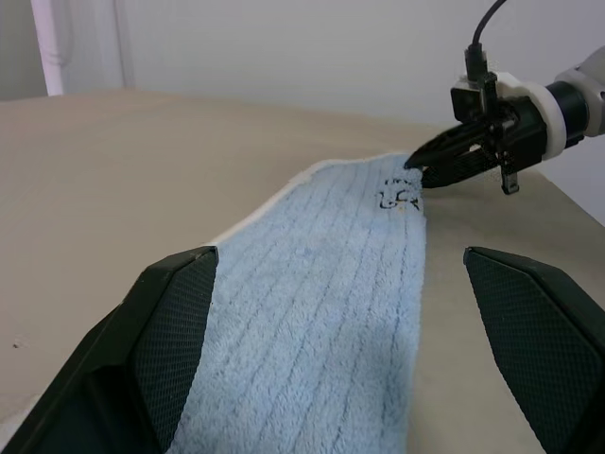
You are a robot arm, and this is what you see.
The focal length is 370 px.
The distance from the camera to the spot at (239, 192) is 29.1 centimeters.
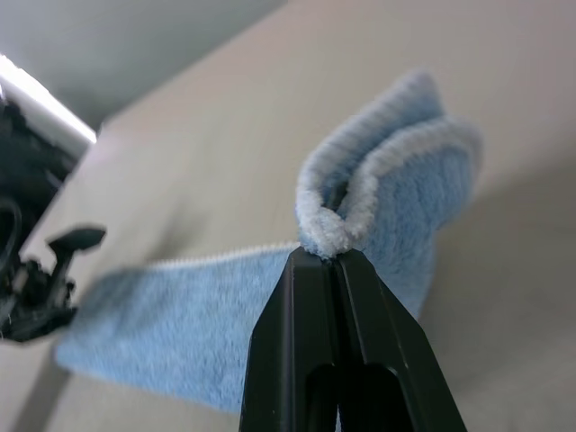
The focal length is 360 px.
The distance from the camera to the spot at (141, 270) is 34.8 centimeters.
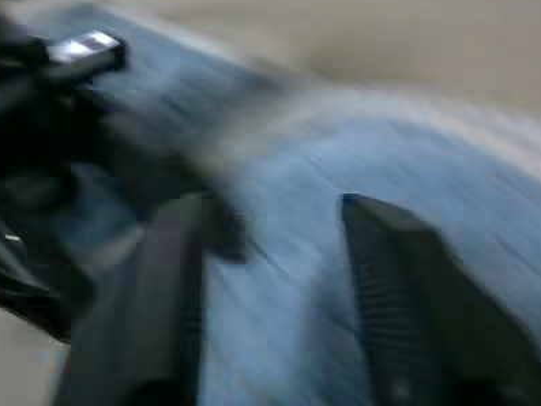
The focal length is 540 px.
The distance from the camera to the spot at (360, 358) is 10.5 centimeters.
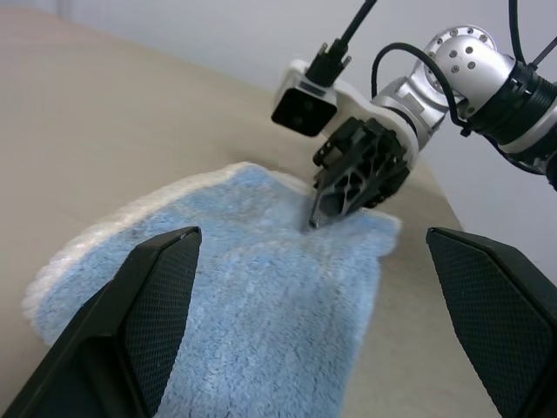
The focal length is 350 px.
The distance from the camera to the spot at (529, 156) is 27.7 centimeters.
